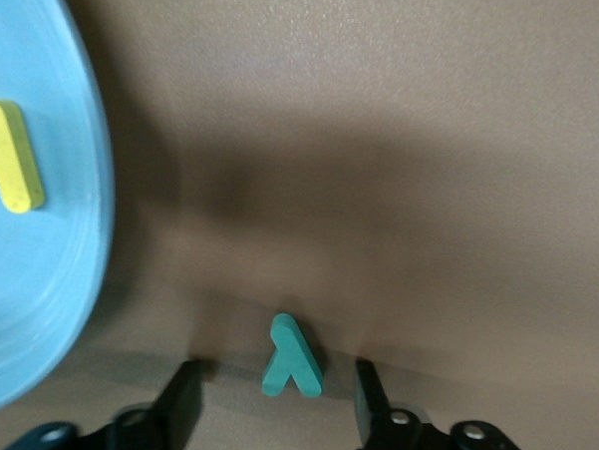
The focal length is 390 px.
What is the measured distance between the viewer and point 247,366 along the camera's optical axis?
5.92 inches

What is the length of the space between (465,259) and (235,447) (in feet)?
0.407

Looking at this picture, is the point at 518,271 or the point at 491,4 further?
the point at 518,271

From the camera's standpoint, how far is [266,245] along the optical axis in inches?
5.25

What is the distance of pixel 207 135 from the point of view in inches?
4.77

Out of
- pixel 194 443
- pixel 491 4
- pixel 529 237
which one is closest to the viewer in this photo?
pixel 491 4

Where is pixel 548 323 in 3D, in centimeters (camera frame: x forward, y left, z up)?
(14.0, -9.2, -3.6)

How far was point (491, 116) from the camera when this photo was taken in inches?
4.60

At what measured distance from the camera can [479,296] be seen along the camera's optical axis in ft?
0.450

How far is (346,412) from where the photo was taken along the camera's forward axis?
0.513 ft

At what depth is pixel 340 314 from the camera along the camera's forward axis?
5.57 inches

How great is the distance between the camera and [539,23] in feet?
0.356

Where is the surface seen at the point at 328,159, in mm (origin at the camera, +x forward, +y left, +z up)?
(123, -9, 21)

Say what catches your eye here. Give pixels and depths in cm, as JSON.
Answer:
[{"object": "round medium-blue plate", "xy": [74, 288], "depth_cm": 11.6}]

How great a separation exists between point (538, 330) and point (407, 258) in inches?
2.32

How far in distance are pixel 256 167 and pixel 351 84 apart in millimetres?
38

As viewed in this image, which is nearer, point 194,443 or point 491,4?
point 491,4

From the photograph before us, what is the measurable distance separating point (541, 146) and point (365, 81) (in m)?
0.059
